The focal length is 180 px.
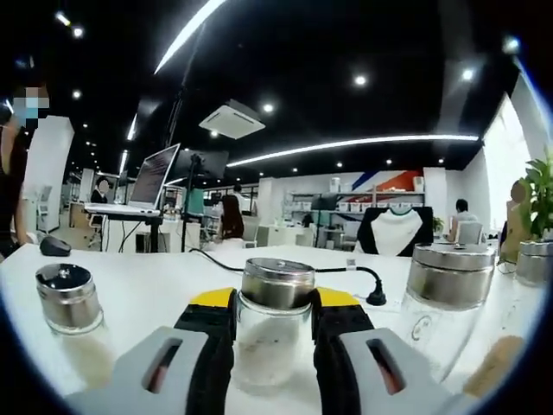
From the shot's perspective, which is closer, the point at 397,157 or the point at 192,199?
the point at 192,199

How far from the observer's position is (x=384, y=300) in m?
0.225

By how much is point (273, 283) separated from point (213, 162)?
6.419 ft

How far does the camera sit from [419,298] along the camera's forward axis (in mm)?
57

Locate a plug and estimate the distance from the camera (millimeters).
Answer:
(375, 297), 232 millimeters

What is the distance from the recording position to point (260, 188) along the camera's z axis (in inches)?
224.19

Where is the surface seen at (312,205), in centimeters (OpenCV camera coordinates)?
(79.6, -4.4, 383.1)

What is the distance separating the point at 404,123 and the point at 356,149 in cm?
164.3

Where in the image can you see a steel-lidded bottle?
(73, 313)

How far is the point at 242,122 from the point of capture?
9.410 ft

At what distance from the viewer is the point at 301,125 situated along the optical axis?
3.513 metres

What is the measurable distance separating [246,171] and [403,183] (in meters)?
4.672

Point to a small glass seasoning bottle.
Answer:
(275,337)

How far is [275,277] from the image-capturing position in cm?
9.3

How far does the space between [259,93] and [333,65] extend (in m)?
1.298

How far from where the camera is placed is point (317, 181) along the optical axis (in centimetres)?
547.0

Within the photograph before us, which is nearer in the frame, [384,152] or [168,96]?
[168,96]

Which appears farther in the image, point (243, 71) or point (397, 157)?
point (397, 157)

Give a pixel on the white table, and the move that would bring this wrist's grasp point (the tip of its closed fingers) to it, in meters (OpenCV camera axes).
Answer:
[155,277], offset (-0.238, 0.078, 0.148)

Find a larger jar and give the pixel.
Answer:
[445,298]

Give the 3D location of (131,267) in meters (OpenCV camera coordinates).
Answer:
(-0.301, 0.127, 0.281)

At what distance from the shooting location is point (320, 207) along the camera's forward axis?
11.798 ft
